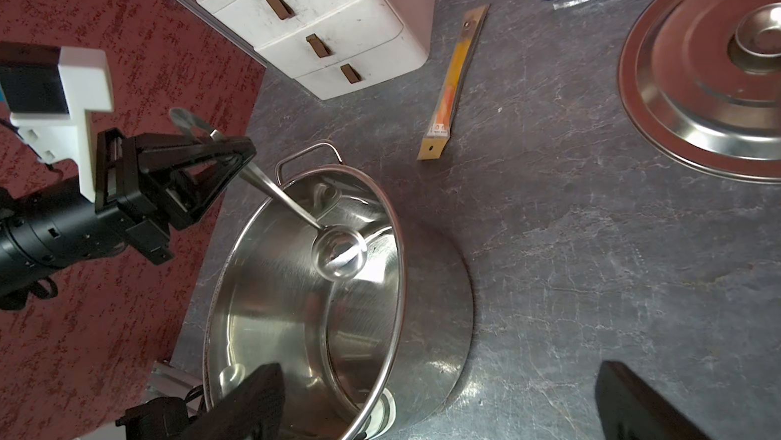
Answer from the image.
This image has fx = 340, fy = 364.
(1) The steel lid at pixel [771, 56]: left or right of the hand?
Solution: Right
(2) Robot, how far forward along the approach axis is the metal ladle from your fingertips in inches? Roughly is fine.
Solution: 13 in
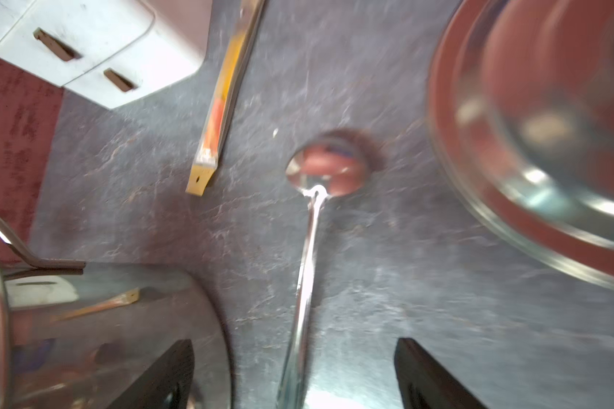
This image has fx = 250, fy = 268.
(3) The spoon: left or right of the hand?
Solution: Right
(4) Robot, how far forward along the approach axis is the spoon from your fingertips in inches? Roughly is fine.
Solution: 6 in
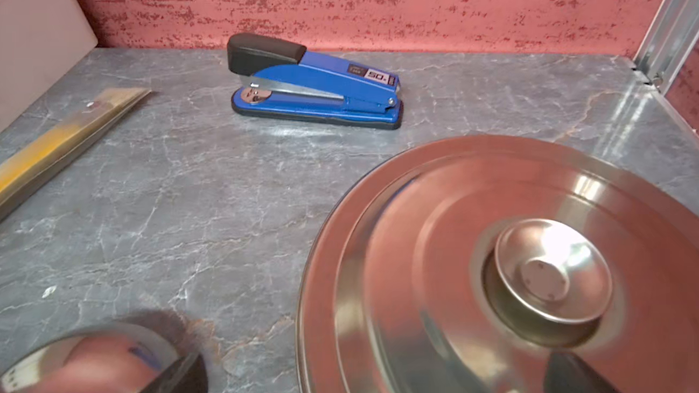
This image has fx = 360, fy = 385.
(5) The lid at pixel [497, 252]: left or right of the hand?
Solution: Right
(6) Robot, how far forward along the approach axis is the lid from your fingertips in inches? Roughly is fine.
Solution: 3 in
